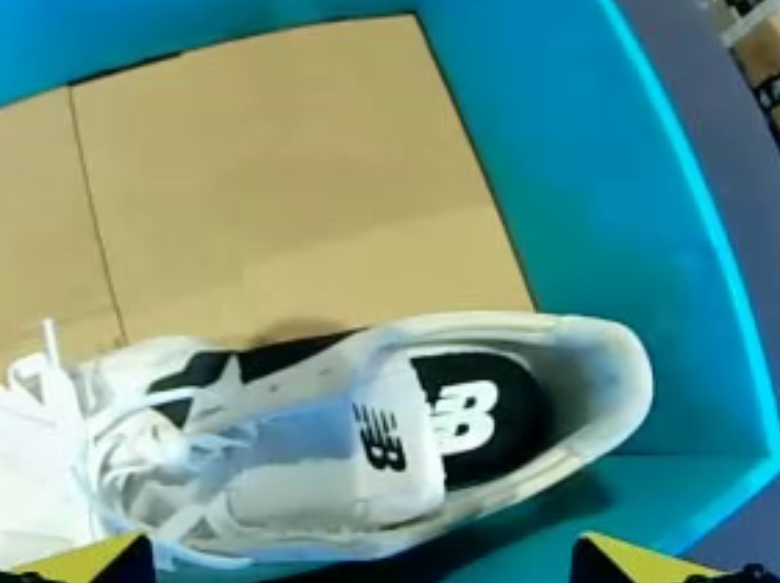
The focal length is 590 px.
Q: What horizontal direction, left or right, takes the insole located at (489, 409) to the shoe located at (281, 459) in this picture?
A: left
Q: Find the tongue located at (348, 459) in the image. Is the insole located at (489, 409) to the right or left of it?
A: right
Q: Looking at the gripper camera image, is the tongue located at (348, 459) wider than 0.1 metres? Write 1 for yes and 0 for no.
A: 0
